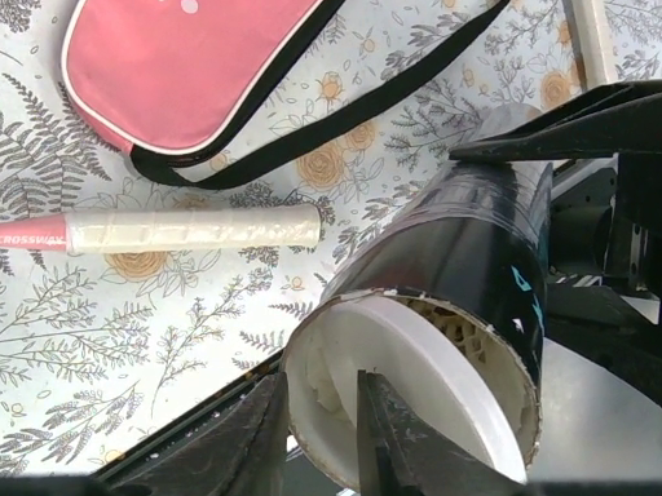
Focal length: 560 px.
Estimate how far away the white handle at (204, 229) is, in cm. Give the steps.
Actual size ~ 15.8 cm
Endpoints: (67, 233), (319, 226)
Size in the image = sqrt((319 - 67)**2 + (233 - 226)**2) = 252 px
Depth = focal length * actual size / size in the image = 560 * 15.8 / 252 = 35.1 cm
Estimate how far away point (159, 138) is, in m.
0.332
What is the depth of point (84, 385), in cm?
35.2
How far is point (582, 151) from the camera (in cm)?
21.1
